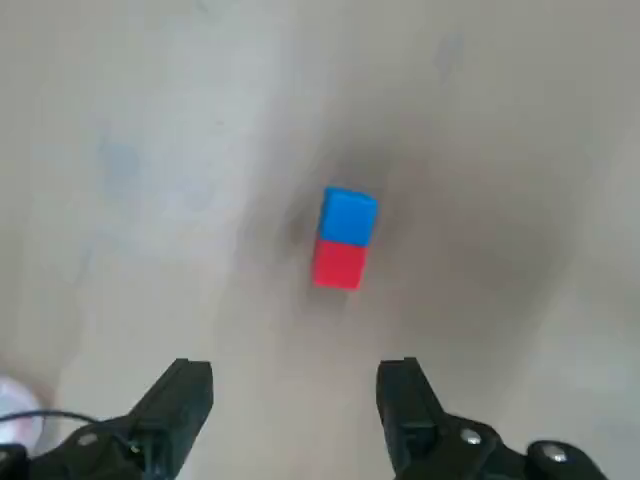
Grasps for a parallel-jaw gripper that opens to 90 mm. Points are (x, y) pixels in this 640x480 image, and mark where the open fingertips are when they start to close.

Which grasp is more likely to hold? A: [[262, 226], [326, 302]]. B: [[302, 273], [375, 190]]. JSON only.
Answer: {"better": "B", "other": "slips"}

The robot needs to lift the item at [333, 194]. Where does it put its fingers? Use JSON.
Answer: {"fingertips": [[303, 227], [372, 239]]}

